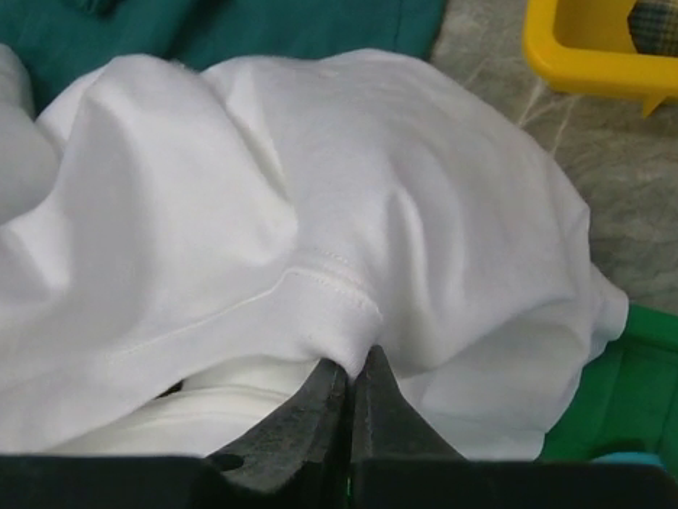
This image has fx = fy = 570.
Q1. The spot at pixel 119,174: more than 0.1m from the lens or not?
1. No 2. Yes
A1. 2

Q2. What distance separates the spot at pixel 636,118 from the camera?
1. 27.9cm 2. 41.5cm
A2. 1

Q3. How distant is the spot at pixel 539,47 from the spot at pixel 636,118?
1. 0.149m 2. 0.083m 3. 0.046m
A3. 2

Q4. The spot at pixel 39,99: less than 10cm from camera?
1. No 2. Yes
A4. 1

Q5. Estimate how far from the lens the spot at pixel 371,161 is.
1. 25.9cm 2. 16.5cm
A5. 2

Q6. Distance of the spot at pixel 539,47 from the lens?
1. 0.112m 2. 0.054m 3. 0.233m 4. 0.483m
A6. 3

